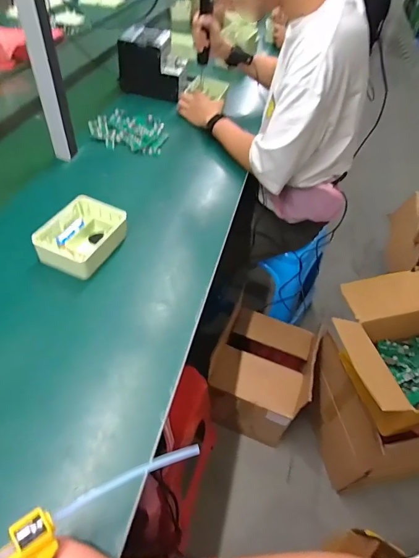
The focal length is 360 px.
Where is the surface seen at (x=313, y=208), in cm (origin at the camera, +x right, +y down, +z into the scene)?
(28.2, -19.3, 97.0)

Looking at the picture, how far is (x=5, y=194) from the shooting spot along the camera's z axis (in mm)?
763

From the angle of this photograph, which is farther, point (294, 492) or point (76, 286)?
point (294, 492)

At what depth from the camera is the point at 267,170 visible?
32.88 inches

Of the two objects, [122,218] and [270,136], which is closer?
[122,218]

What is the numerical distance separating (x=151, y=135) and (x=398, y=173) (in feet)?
5.231

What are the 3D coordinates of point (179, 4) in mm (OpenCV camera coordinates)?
(-151, -1381, 1793)

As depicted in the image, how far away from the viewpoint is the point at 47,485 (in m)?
0.651

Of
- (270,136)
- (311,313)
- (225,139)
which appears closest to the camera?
(270,136)

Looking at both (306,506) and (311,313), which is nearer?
(306,506)

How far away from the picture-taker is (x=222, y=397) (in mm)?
1118

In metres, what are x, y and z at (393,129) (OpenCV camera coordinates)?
(0.971, -0.785, 1.878)

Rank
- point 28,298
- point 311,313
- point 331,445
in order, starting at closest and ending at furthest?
point 28,298 → point 331,445 → point 311,313

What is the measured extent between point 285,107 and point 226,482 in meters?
1.044

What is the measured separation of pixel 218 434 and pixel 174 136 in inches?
35.31

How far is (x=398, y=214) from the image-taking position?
1.703 m

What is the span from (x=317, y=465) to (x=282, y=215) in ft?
2.651

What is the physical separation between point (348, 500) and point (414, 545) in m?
0.199

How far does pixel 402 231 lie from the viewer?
5.422 feet

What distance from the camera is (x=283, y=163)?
0.824m

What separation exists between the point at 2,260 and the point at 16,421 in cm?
30.5

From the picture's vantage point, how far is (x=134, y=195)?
0.838 m

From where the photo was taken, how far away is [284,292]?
47.01 inches
